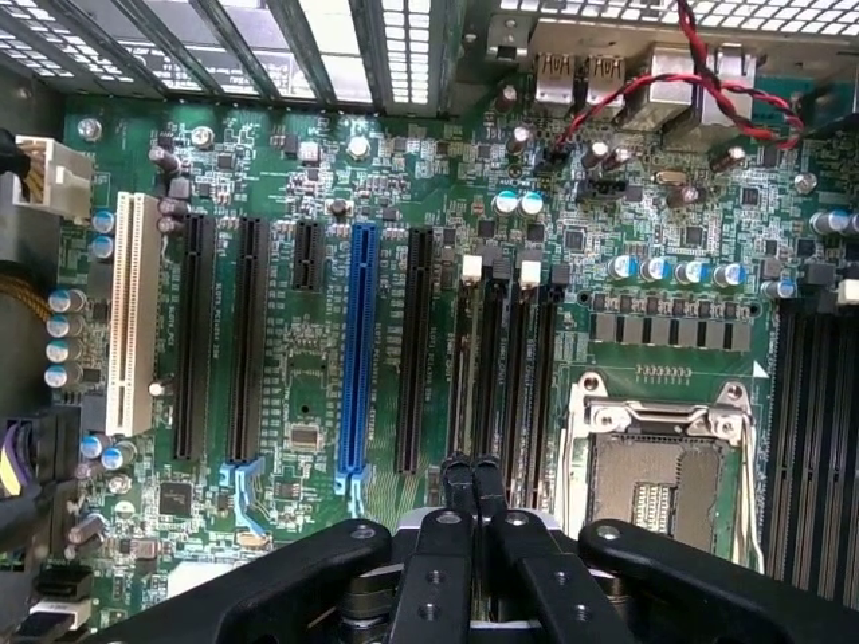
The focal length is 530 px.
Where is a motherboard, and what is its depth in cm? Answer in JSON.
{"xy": [336, 301], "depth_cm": 19.8}
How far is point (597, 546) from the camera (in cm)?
10.0
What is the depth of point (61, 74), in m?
0.178
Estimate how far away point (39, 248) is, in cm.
19.1
